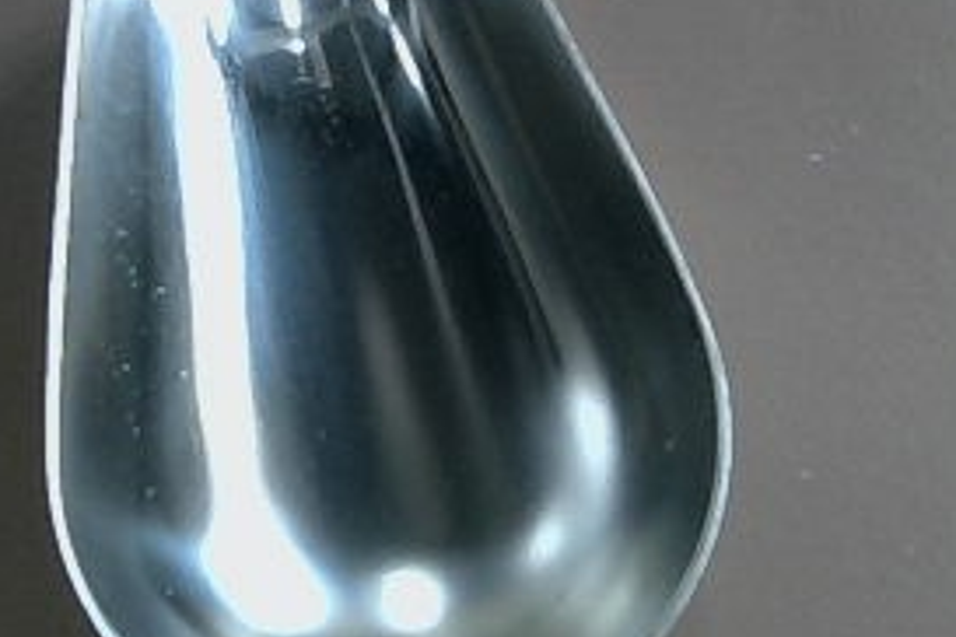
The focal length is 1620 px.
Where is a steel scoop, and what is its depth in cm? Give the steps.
Pixel: (386, 383)
Opposite edges: (54, 502), (719, 502)
Size in pixels = 719 - 54 = 665 px
Physical size ~ 10.1 cm
Distance = focal length * physical size / size in pixels = 1620 * 10.1 / 665 = 24.6 cm
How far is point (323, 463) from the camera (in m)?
0.253
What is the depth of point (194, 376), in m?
0.254
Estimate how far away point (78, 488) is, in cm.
23.9
